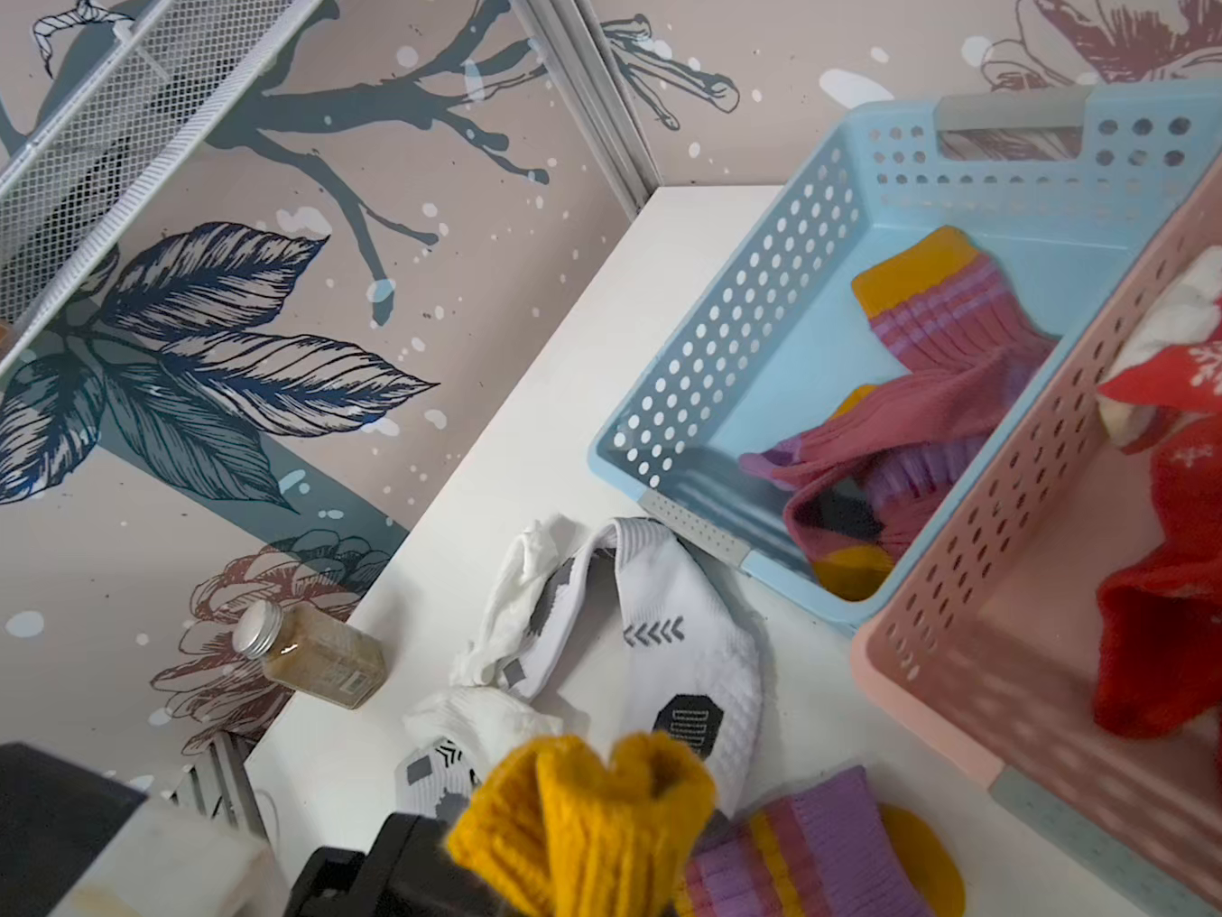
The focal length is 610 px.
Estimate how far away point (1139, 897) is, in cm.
17.8
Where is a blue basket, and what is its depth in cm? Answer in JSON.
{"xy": [773, 350], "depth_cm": 45.7}
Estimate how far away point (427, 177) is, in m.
0.580
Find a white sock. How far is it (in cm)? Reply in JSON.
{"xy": [695, 689], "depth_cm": 36.1}
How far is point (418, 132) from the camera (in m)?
0.562
